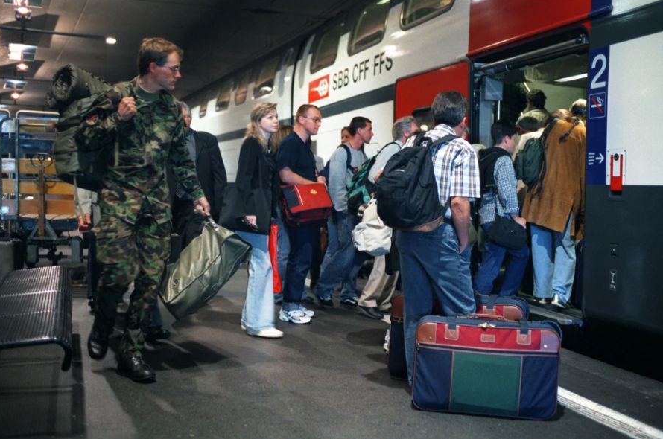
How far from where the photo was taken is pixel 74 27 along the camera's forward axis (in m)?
16.3

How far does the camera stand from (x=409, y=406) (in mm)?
3781

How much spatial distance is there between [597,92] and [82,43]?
16.3 meters

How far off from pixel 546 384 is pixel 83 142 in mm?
2829

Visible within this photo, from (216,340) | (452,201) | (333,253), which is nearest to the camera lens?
(452,201)

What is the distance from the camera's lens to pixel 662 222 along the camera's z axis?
13.4ft

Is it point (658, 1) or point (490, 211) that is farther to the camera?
point (490, 211)

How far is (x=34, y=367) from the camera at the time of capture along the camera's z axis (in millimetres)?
4445

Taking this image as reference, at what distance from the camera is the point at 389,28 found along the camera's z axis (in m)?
7.52

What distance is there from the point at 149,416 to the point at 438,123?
2202 millimetres

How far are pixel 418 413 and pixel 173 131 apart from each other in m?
2.19

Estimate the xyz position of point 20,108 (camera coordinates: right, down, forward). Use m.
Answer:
(-15.03, -5.38, 34.31)

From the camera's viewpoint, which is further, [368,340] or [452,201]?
[368,340]

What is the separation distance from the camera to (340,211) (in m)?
6.80

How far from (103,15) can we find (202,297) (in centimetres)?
1259

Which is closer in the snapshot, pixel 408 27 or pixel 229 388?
pixel 229 388

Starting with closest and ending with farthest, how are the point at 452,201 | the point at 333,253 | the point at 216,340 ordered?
the point at 452,201
the point at 216,340
the point at 333,253

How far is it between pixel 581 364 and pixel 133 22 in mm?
13810

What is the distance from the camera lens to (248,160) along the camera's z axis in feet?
17.3

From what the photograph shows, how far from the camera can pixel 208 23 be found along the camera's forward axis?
15594 millimetres

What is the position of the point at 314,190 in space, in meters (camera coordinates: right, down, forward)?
(-0.14, -0.25, 5.97)

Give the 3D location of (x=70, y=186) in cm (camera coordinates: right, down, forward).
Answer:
(-314, -40, 855)

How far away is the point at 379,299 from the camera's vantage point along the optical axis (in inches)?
260
